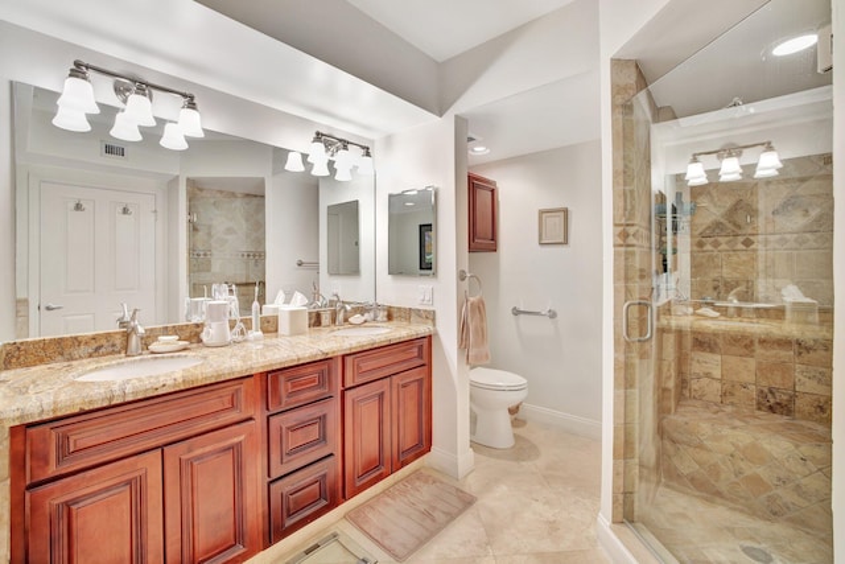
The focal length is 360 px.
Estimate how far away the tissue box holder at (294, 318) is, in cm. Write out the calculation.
Endpoints: (277, 320), (308, 320)
Actual size ≈ 17.9 cm
Apparent size = 308 − 277 = 31 px
Depth = focal length × actual size ÷ apparent size = 360 × 17.9 ÷ 31 = 207.9 cm
